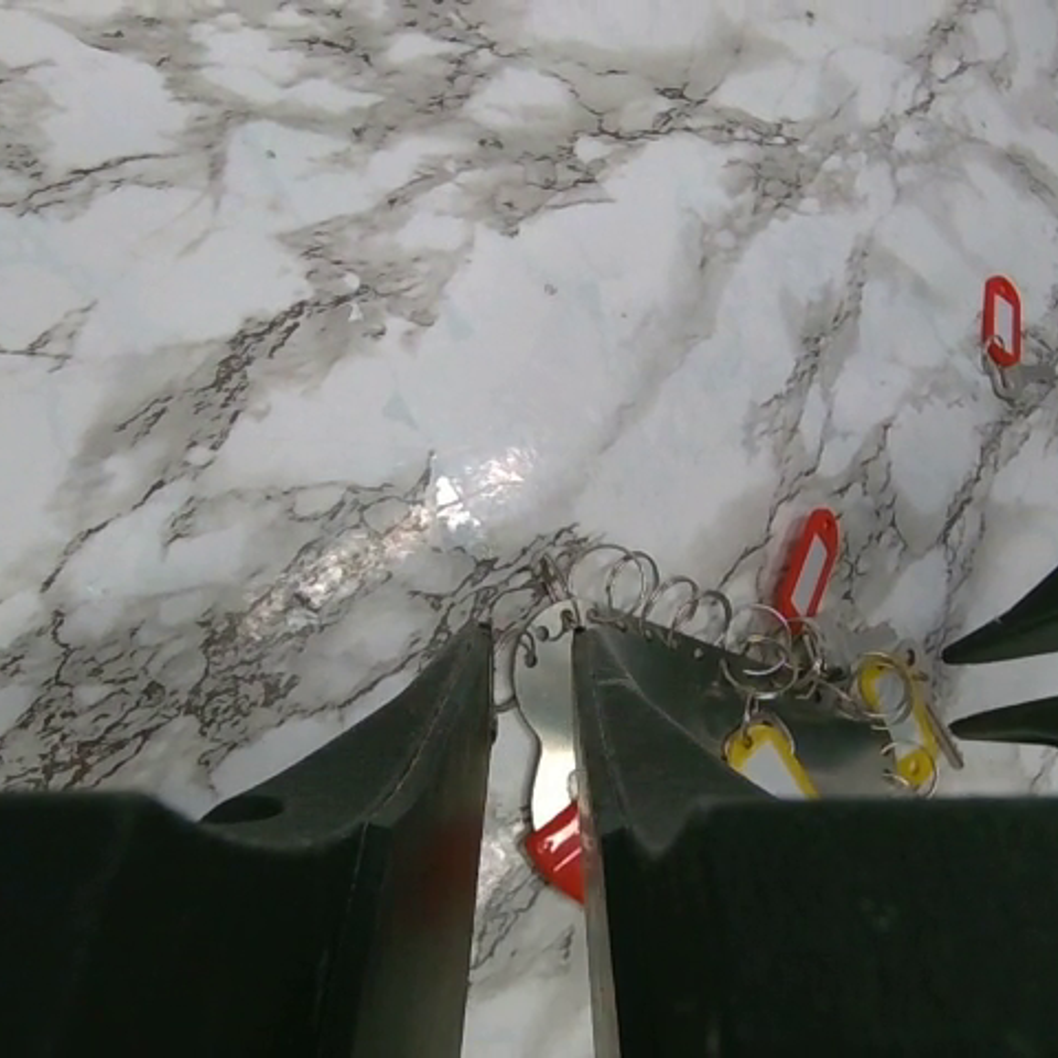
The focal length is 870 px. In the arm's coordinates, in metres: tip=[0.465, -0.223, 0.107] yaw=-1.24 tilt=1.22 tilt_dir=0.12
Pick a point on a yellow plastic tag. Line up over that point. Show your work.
Yellow plastic tag: at (761, 754)
Spot straight below the gripper: (379, 697)
Error right in the picture ≈ 0.121 m
Error up in the picture ≈ -0.013 m
Picture right, in the arm's axes = (cos(yaw), sin(yaw)) = (cos(-1.24), sin(-1.24)) = (0.325, -0.946)
Picture up, in the arm's axes = (-sin(yaw), cos(yaw)) = (0.946, 0.325)
Move = error right * picture right + error up * picture up = 0.121 * (0.325, -0.946) + (-0.013) * (0.946, 0.325) = (0.027, -0.119) m
Target = tip + move = (0.465, -0.223) + (0.027, -0.119) = (0.492, -0.342) m
Distance to move = sqrt(0.027^2 + (-0.119)^2) = 0.122 m
Lined up to begin with (within 0.02 m)? 0.122 >= 0.02, so no
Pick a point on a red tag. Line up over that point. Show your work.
Red tag: at (818, 541)
Spot straight below the gripper: (379, 697)
Error right in the picture ≈ 0.154 m
Error up in the picture ≈ 0.061 m
Picture right, in the arm's axes = (cos(yaw), sin(yaw)) = (cos(-1.24), sin(-1.24)) = (0.325, -0.946)
Picture up, in the arm's axes = (-sin(yaw), cos(yaw)) = (0.946, 0.325)
Move = error right * picture right + error up * picture up = 0.154 * (0.325, -0.946) + 0.061 * (0.946, 0.325) = (0.108, -0.126) m
Target = tip + move = (0.465, -0.223) + (0.108, -0.126) = (0.573, -0.349) m
Distance to move = sqrt(0.108^2 + (-0.126)^2) = 0.166 m
Lined up to begin with (within 0.02 m)? 0.166 >= 0.02, so no
